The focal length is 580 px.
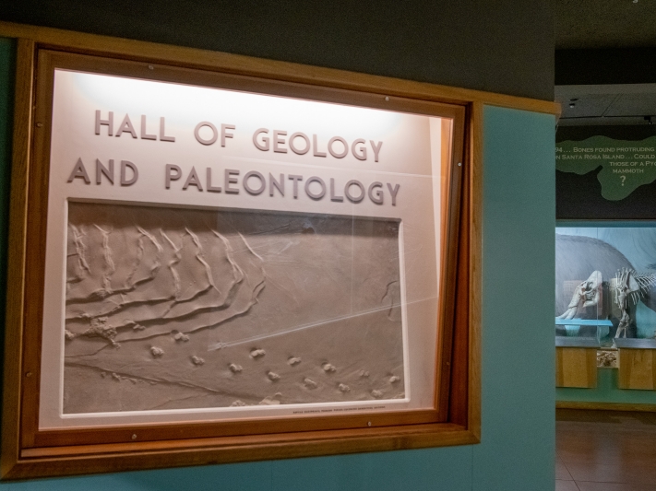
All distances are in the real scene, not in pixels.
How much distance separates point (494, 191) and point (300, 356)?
925 mm

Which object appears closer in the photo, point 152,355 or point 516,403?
point 152,355

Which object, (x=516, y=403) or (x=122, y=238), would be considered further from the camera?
(x=516, y=403)

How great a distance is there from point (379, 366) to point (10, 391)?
1152 mm

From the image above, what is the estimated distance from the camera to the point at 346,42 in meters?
1.99

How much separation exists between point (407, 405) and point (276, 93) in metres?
1.18

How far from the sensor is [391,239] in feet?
6.84

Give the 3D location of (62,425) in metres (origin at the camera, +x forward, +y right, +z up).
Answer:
(1.71, -0.78, -0.53)

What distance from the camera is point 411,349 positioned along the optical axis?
6.86ft

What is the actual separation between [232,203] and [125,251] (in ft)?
1.20

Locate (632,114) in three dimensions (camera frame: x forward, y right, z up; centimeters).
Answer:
(774, 407, 175)

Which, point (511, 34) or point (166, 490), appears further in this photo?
point (511, 34)

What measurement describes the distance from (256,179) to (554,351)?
4.20ft

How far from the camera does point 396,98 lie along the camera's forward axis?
2.04 metres

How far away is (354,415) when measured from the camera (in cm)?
201

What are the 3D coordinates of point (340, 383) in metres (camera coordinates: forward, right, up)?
(2.02, 0.04, -0.48)

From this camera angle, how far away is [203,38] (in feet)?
6.00

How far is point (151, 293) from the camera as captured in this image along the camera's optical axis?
1.81 meters

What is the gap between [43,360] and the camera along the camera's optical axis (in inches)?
66.8

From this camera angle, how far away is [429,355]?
2.11 meters

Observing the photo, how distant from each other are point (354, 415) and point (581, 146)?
7.15 m
